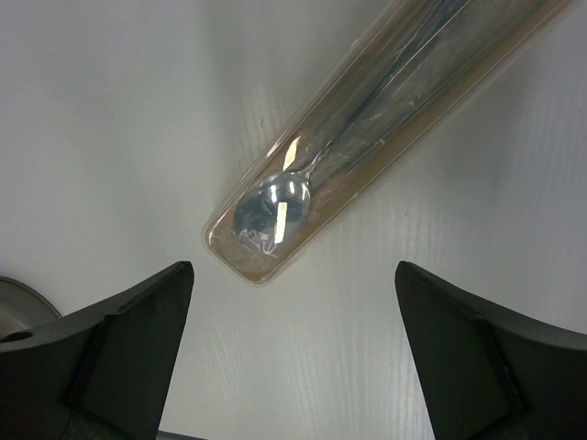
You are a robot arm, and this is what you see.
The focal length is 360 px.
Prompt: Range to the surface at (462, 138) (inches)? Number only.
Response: 6.7

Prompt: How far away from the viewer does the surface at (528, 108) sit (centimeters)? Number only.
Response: 15.7

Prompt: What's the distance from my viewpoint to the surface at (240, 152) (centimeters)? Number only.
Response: 20.2

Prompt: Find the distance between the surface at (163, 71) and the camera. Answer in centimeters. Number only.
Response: 19.4

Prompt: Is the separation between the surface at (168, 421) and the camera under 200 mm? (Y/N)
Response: N

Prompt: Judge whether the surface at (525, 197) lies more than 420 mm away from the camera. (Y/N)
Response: N

